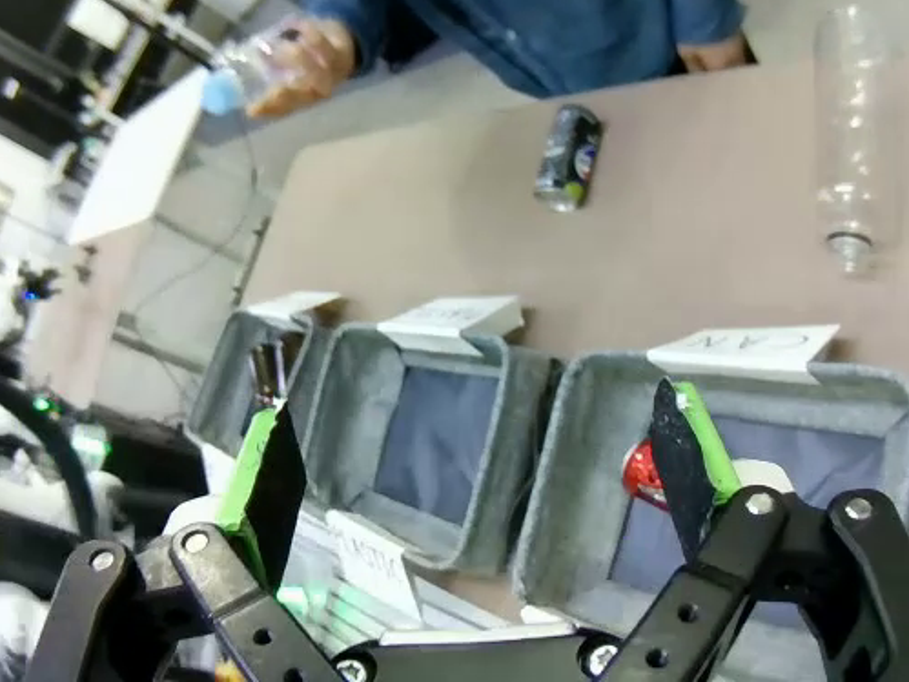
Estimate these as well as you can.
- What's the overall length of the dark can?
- ~123 millimetres
